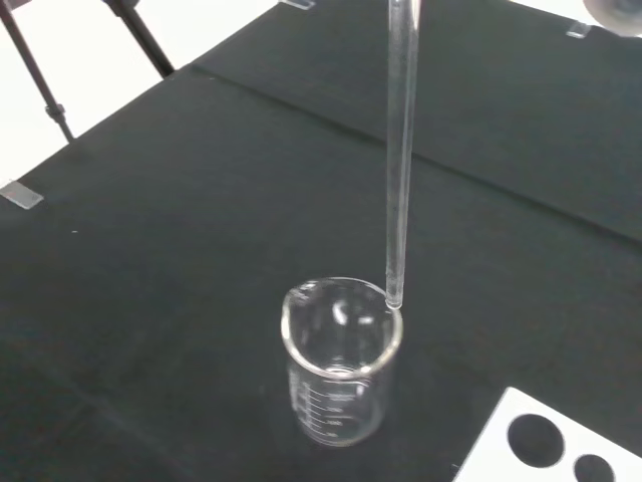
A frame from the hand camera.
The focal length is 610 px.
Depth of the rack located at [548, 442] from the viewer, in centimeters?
32.1
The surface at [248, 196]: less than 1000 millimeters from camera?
yep
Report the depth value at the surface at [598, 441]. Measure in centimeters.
31.7
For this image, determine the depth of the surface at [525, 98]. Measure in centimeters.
66.5
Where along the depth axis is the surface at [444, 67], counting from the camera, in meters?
0.705
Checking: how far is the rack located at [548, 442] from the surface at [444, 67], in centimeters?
49.0
